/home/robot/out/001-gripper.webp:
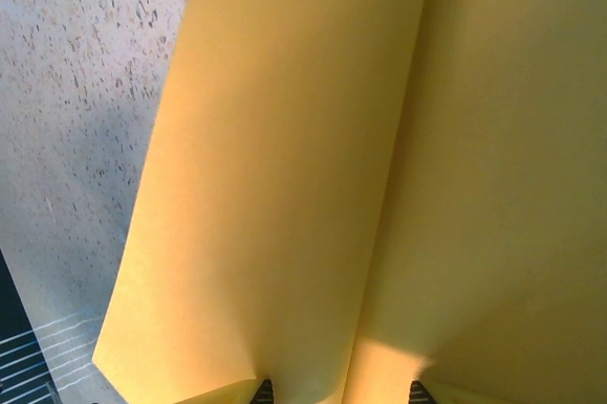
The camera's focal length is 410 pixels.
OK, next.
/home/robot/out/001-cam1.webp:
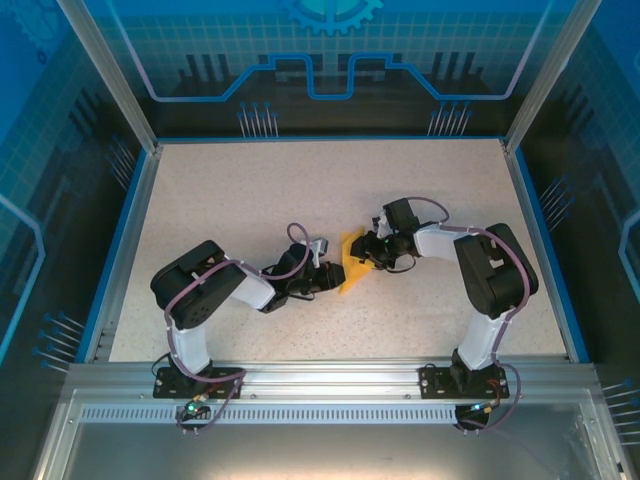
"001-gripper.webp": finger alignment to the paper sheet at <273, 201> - Left: 2 centimetres; up: 4 centimetres.
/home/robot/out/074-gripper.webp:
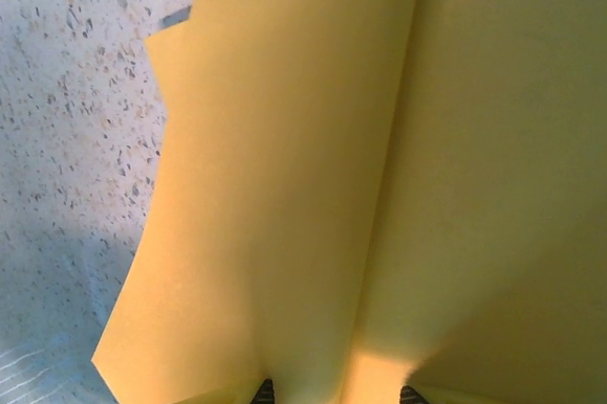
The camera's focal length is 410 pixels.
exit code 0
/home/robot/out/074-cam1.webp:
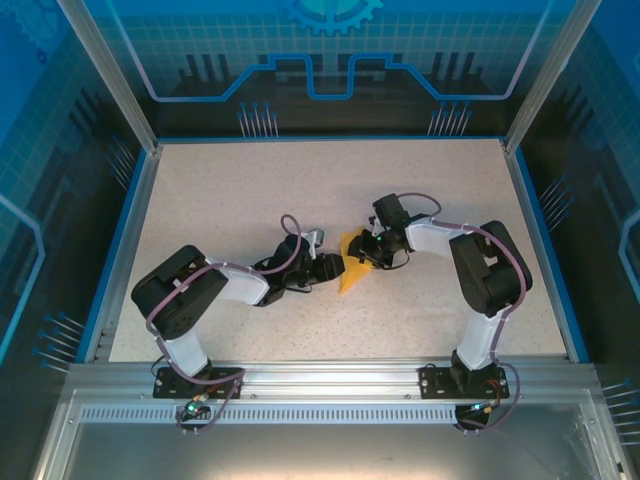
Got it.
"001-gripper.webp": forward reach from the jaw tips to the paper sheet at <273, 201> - 2 centimetres.
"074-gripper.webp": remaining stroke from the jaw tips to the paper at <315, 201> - 1 centimetre.
